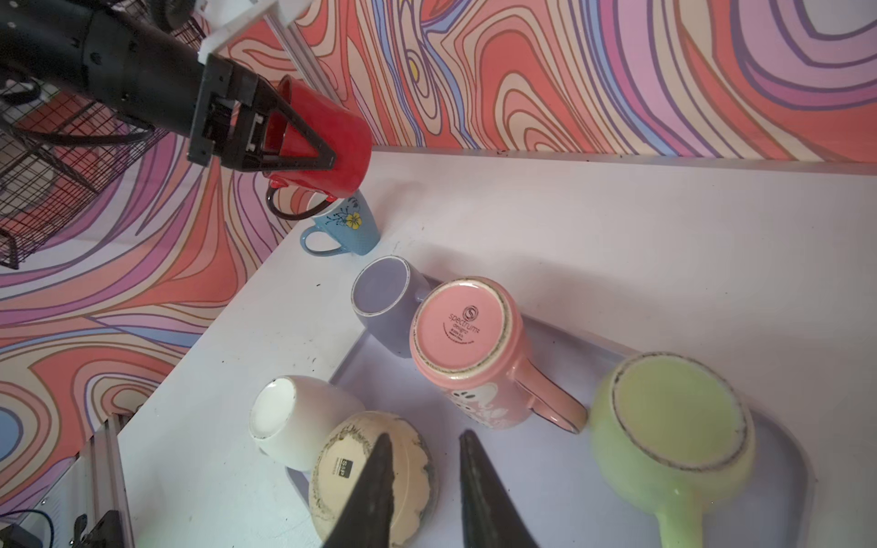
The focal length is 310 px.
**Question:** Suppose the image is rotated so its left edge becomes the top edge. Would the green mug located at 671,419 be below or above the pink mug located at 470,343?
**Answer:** Below.

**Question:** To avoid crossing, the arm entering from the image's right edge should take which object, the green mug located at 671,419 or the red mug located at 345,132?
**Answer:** The green mug.

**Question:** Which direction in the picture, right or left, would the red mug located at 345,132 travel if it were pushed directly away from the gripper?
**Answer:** Left.

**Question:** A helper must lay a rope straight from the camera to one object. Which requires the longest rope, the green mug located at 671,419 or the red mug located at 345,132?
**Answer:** The red mug.

